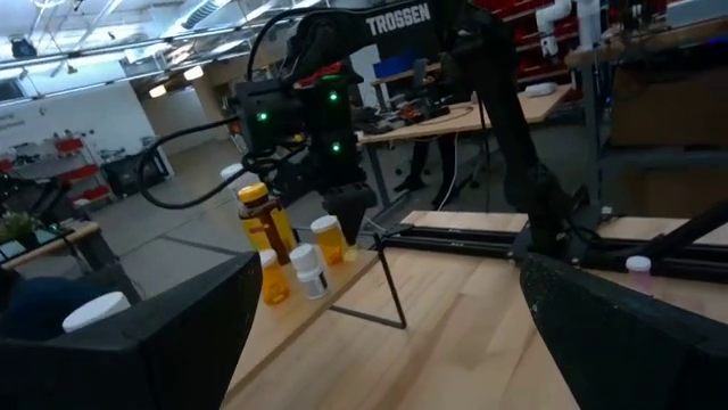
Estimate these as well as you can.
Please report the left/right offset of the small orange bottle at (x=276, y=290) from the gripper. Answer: left: 0.137 meters
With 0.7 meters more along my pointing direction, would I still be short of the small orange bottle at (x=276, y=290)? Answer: no
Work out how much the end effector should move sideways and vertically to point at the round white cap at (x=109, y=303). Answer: left: 0.260 meters, down: 0.152 meters
